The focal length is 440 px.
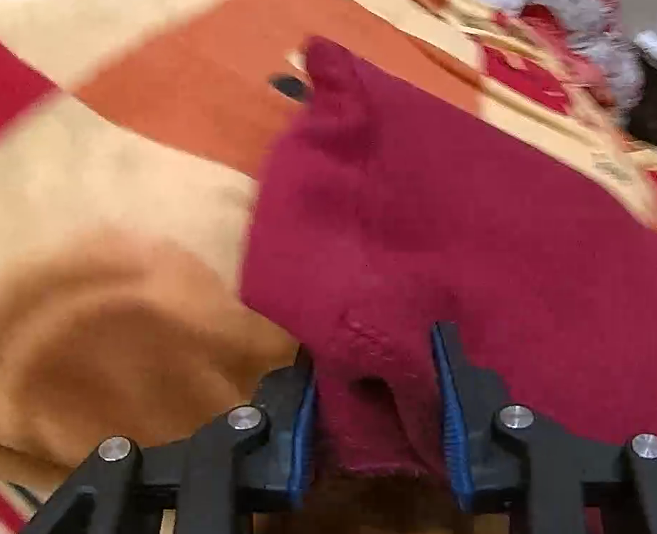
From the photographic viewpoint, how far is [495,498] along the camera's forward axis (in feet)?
0.223

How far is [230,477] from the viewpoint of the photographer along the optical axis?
7.0 centimetres

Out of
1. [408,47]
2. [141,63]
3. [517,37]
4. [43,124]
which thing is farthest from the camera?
[517,37]

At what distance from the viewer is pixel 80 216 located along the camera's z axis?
0.155m

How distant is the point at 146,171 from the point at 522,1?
1.160 m

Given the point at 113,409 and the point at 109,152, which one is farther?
the point at 109,152

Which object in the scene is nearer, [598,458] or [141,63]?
[598,458]

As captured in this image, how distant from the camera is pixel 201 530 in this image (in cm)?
5.9

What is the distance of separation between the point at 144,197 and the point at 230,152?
0.061 m

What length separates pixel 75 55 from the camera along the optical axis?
20.8 cm

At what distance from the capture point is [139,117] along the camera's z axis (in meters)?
0.210

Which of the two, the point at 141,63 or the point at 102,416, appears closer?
the point at 102,416

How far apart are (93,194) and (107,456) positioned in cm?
12.7

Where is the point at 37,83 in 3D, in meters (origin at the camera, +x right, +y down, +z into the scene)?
(-0.160, -0.091, 0.182)

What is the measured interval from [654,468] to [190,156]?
8.54 inches

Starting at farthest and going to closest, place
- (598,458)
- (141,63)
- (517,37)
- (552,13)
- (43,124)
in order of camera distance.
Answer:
1. (552,13)
2. (517,37)
3. (141,63)
4. (43,124)
5. (598,458)

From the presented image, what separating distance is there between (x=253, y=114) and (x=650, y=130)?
1525 millimetres

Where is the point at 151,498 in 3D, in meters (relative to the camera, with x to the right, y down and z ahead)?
(-0.035, 0.045, 0.072)

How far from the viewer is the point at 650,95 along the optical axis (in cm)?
117.0

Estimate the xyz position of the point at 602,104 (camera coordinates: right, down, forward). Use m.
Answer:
(0.728, -0.423, 0.942)

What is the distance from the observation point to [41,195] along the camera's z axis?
5.97 inches

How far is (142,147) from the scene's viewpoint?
0.197 metres
